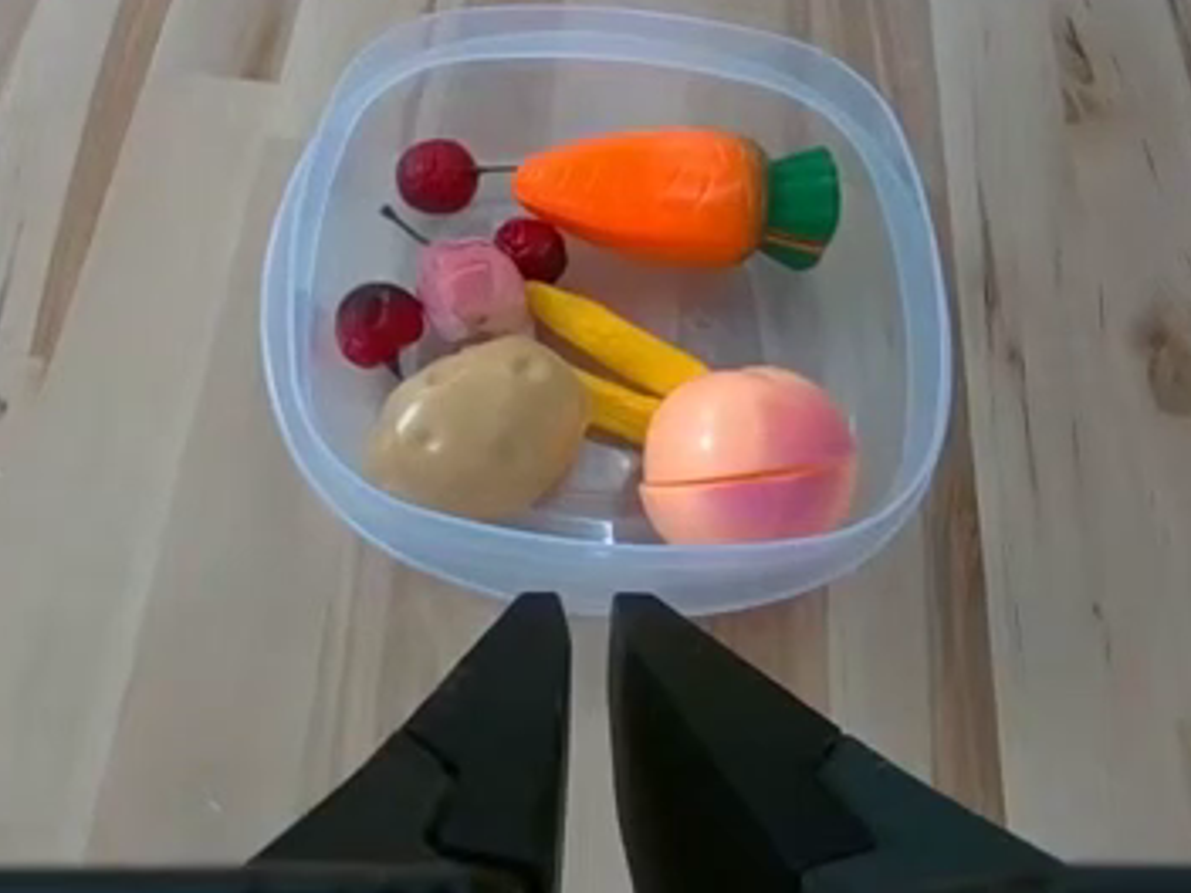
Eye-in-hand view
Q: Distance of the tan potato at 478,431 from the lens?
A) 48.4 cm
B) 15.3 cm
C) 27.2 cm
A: C)
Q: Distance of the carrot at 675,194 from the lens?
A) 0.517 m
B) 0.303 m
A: B)
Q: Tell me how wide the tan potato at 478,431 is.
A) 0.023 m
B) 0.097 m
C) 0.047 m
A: C)
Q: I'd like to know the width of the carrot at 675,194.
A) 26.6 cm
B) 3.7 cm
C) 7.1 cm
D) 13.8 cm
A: B)
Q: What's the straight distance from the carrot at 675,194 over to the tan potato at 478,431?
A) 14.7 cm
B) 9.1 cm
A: B)
